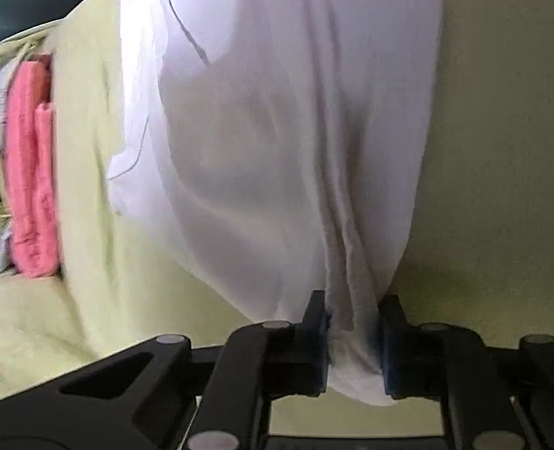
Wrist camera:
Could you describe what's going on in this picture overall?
A black gripper at the bottom of the view is pinching a piece of white fabric, which is bunched into folds between its fingers. The fabric lies over a pale yellowish-green surface. At the left edge there is a folded pink item beside something greyish.

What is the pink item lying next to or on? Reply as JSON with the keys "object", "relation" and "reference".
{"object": "pink folded item", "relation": "next to", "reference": "greyish item at the left edge"}

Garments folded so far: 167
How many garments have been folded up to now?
167 garments

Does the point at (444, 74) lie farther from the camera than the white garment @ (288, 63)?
No

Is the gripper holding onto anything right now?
Yes, it is.

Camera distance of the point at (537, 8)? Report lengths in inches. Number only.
4.1

